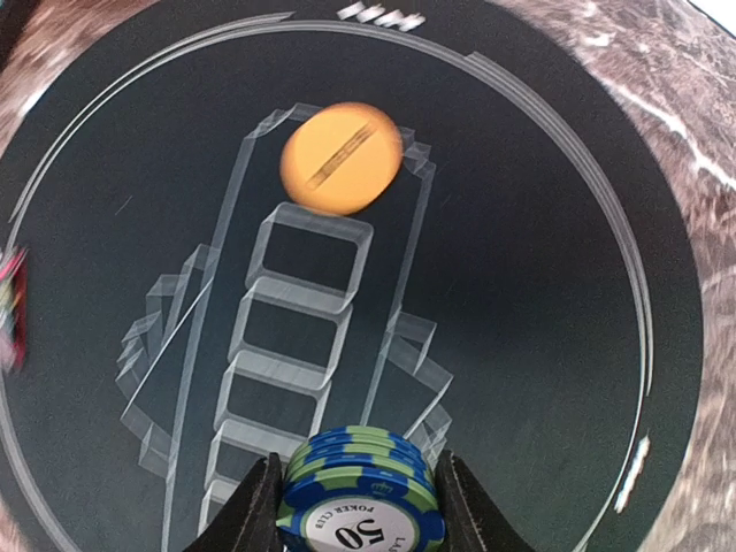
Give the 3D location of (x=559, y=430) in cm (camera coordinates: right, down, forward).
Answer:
(10.0, 7.6, 16.9)

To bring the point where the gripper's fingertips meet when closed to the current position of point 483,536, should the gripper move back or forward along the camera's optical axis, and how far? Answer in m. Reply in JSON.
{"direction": "back", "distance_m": 0.036}

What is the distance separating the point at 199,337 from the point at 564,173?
7.63 inches

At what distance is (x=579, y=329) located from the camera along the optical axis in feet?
0.56

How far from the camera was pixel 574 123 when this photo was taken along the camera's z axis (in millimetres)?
174

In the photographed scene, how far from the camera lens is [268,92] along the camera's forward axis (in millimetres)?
177

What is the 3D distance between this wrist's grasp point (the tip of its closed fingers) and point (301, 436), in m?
0.08

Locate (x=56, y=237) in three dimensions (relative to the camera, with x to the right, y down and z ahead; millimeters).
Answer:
(-169, -22, 177)

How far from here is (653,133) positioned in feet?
0.57

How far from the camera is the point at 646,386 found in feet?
0.55

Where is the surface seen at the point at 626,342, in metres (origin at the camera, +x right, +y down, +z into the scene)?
(0.139, 0.034, 0.170)

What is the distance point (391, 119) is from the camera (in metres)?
0.17

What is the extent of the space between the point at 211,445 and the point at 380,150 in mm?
162

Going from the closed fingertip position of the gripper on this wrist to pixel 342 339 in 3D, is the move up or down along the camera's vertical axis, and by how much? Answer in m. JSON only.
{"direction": "up", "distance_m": 0.024}

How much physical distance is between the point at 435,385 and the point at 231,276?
4.12 inches

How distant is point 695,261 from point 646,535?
0.17 metres

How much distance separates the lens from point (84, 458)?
17.2cm

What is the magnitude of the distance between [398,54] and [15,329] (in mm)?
270

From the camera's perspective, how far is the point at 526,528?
167 mm

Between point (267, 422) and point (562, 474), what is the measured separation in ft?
0.50

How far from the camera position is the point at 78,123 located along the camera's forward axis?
0.587ft

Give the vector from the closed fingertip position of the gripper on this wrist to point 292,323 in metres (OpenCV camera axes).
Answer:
(-0.029, -0.031, 0.079)
